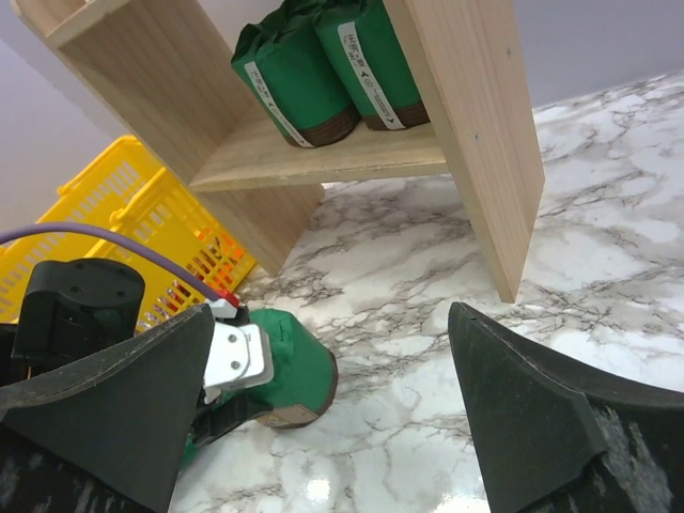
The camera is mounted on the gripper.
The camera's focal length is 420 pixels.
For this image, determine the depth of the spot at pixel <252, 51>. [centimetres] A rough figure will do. 40 cm
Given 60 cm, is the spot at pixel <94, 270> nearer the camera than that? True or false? True
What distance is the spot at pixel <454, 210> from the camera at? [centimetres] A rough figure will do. 61 cm
